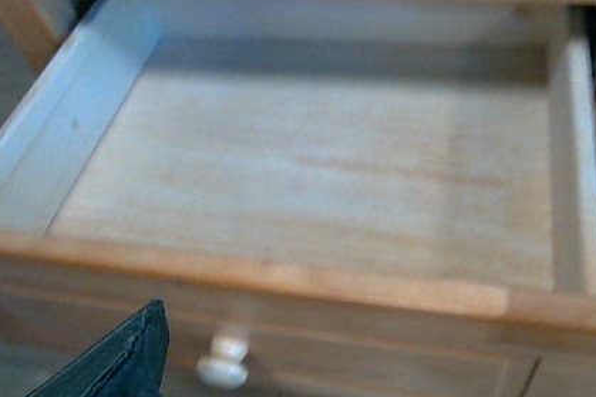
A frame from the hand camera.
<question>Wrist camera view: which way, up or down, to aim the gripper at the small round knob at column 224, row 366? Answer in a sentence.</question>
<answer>Camera frame says down.</answer>
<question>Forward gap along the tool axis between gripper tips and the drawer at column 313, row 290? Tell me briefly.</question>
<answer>Something like 98 mm.</answer>
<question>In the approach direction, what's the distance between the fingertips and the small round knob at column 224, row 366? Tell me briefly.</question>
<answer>Still 118 mm.</answer>
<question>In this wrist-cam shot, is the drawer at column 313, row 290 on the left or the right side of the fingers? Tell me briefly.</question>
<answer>Left, as far as I can tell.</answer>
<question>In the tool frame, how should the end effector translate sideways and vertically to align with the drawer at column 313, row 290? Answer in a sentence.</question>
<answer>It's 20 mm left and 78 mm down in the gripper's frame.</answer>
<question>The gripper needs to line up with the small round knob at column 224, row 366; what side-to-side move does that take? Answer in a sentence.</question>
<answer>That's 66 mm left.</answer>
